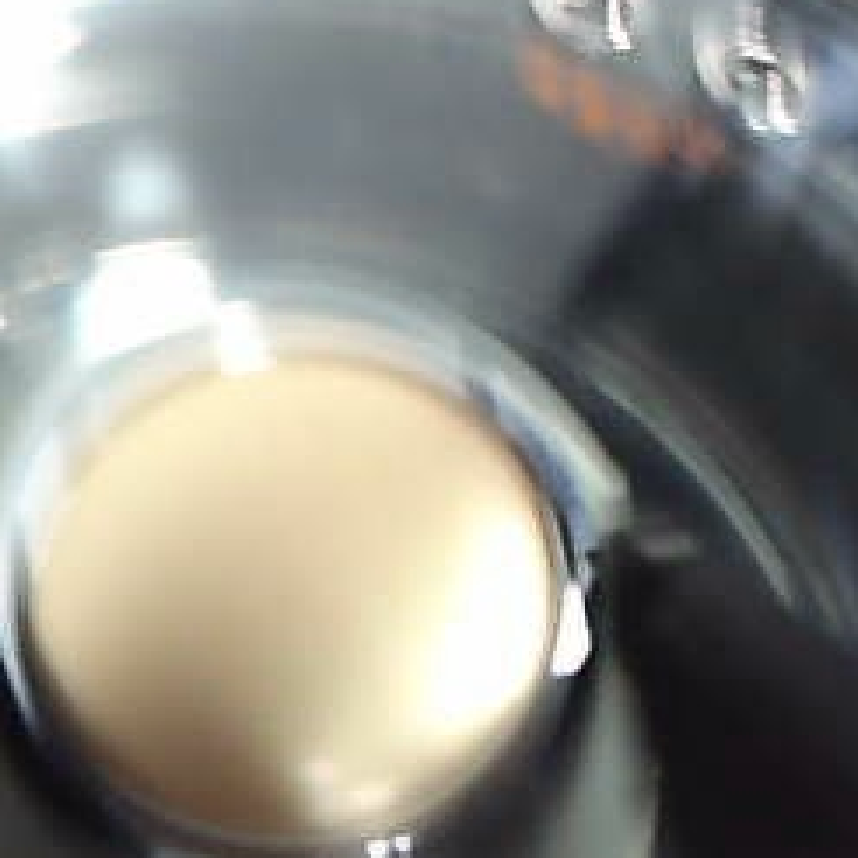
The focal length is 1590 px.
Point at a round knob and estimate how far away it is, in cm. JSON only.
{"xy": [295, 572], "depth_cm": 10.5}
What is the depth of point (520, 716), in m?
0.102
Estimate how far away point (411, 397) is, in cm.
11.3
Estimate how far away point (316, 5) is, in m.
0.212
